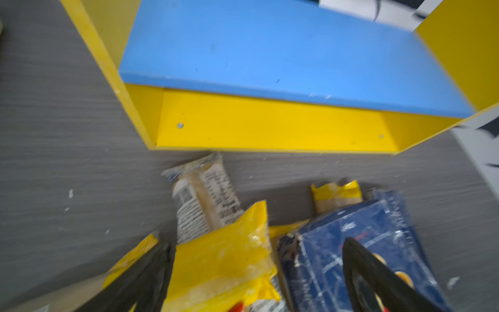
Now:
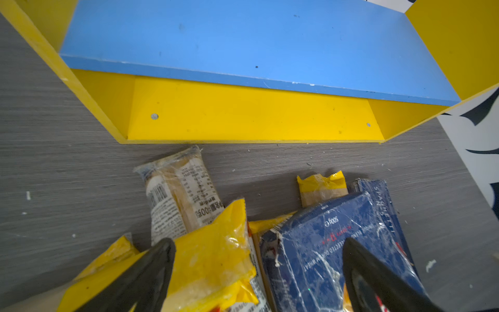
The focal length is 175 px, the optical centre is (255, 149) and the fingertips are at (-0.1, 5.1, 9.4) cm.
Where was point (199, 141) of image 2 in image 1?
[220, 149]
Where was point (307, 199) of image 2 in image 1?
[322, 206]
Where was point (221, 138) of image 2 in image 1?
[239, 146]
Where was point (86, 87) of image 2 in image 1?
[132, 98]
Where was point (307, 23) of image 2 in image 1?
[321, 41]
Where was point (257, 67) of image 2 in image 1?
[277, 82]
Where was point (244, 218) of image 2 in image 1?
[265, 219]
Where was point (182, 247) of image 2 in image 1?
[209, 242]
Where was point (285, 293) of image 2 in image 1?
[305, 293]
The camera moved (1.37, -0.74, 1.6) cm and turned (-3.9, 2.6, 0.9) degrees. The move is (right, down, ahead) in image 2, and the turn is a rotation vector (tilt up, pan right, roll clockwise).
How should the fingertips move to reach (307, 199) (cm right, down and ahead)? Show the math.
Match in image 1: (322, 206)
Lens distortion: small
With the camera's turn undone = (322, 206) rotated by (3.9, -2.6, -0.9) degrees = (313, 191)
Parallax in y = 191 − 199 = -8 px, too small to triangulate
Depth by eye ≈ 27.7 cm
Right of the camera ≈ 8.2 cm
Down from the camera ≈ 7.4 cm
From the fingertips = (right, down, depth) − fingertips = (8.2, 7.4, 27.7) − (-0.1, 5.1, 9.4) = (8.3, 2.3, 18.3) cm
Between the fingers? no
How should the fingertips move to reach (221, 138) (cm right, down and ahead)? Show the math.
Match in image 1: (239, 146)
Lens distortion: small
With the camera's turn undone = (239, 146) rotated by (3.9, -2.6, -0.9) degrees = (231, 134)
Parallax in x = 231 − 221 = 10 px
Pixels from centre = 231 − 255 = -24 px
Depth = (focal length × move right − pixels from centre × move ahead) / parallax = (175 × 1.37 − (-24) × 1.6) / 10 = (239.75 − (-38.4)) / 10 = 278.15 / 10 = 27.8 cm
Right of the camera ≈ -5.5 cm
Down from the camera ≈ -1.6 cm
From the fingertips = (right, down, depth) − fingertips = (-5.5, -1.6, 27.8) − (-0.1, 5.1, 9.4) = (-5.4, -6.7, 18.4) cm
Between the fingers? no
